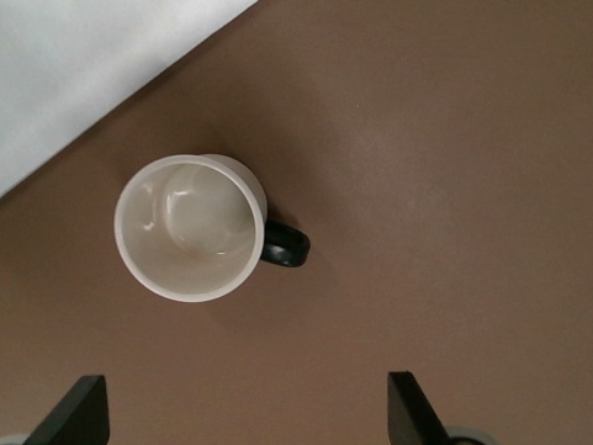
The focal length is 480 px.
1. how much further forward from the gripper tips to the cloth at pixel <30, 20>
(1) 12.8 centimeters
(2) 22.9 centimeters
2
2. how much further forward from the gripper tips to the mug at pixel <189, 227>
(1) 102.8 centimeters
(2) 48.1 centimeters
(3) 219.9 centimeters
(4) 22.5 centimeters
4
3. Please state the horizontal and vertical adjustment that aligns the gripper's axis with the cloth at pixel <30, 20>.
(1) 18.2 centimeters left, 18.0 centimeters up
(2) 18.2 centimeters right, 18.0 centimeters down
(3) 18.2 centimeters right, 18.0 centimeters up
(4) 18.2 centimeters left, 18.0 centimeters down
1
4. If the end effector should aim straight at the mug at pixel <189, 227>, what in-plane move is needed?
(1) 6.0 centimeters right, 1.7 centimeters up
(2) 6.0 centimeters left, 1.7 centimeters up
2
